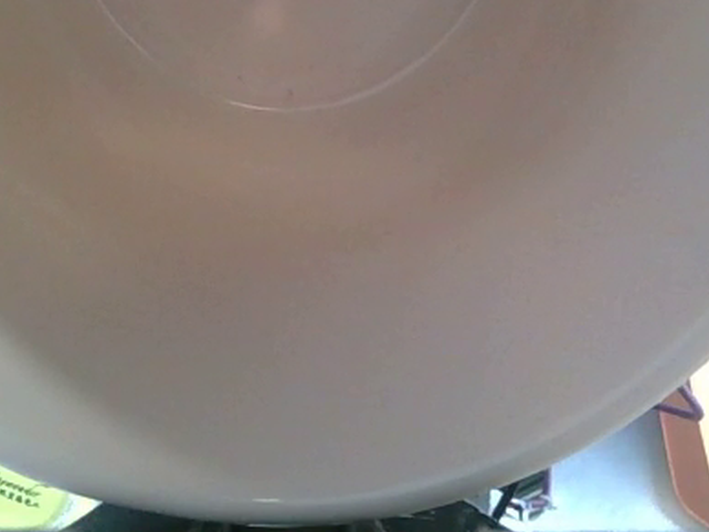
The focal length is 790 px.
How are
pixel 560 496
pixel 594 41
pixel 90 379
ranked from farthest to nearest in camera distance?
pixel 560 496, pixel 594 41, pixel 90 379

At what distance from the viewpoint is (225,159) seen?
5.34 inches

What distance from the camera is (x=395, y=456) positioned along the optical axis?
0.315 feet

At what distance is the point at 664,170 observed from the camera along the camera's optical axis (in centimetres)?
10.8

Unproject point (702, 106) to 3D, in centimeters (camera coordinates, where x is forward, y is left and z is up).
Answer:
(10.5, -4.5, 2.0)

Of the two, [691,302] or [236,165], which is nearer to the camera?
[691,302]

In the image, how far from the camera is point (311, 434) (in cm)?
9.9

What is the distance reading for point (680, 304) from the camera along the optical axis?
9.9 cm

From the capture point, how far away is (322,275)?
0.123 meters

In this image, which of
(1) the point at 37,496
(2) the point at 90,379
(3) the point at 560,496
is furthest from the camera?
(3) the point at 560,496

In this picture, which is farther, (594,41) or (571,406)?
(594,41)

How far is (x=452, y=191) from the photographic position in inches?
5.08

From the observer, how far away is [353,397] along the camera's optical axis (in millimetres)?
104

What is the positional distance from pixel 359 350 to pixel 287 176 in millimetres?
39

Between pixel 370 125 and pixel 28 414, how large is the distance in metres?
0.078

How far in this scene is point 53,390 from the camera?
0.306ft

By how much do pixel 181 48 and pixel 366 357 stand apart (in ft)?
0.222

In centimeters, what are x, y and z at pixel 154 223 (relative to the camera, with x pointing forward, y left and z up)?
(12.3, 3.2, 0.7)

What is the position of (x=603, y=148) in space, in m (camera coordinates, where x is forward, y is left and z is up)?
(0.116, -0.035, 0.017)

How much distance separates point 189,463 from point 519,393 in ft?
0.139

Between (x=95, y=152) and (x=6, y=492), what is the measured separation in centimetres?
19.4

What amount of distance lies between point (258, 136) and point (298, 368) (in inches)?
1.97
